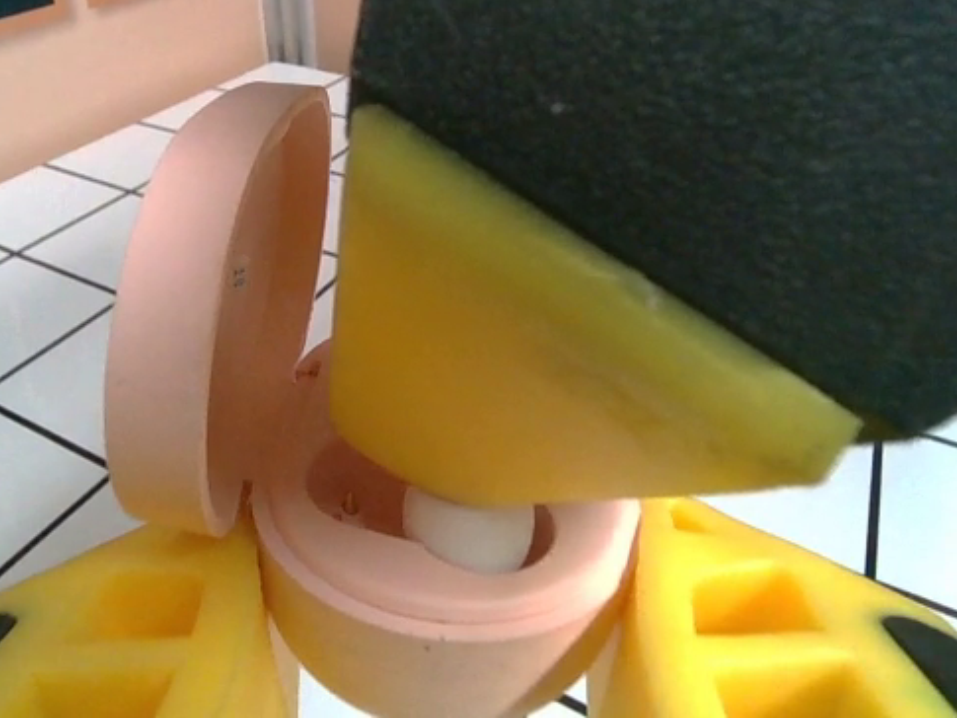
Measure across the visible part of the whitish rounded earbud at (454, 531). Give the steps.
True span ≈ 1.2 cm
Edge pixels: (404, 524), (531, 543)
Span in the image = √((531 − 404)² + (543 − 524)²) = 128 px
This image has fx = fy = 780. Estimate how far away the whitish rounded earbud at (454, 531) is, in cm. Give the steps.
Depth = focal length × true span ÷ span in the image = 780 × 1.2 ÷ 128 = 7.3 cm
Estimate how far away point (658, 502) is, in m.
0.081
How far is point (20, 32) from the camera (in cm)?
59.5
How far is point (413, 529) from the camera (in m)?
0.070
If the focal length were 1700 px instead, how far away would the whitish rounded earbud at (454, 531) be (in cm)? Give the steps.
Depth = focal length × true span ÷ span in the image = 1700 × 1.2 ÷ 128 = 15.9 cm
